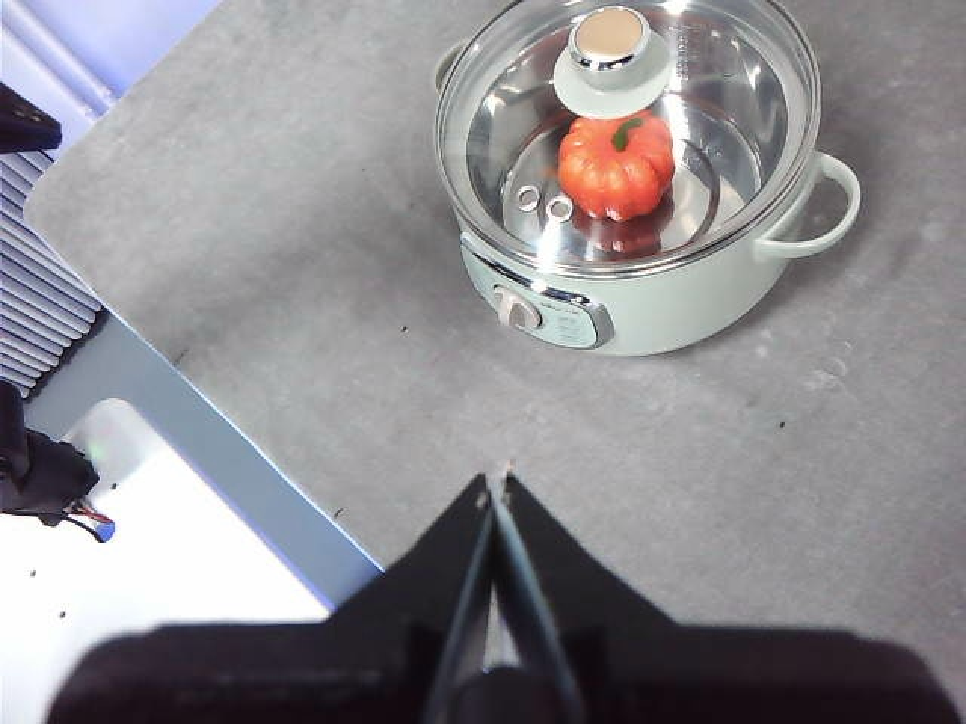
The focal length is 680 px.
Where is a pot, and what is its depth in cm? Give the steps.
Pixel: (666, 308)
Opposite edges: (441, 178), (856, 178)
Apparent size = 856 - 441 = 415 px
True size: about 25.1 cm
Distance = focal length * true size / apparent size = 680 * 25.1 / 415 = 41.1 cm
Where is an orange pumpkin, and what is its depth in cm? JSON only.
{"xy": [616, 162], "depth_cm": 46.0}
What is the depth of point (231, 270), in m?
0.637
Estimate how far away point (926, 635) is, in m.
0.404
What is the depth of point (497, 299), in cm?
46.0
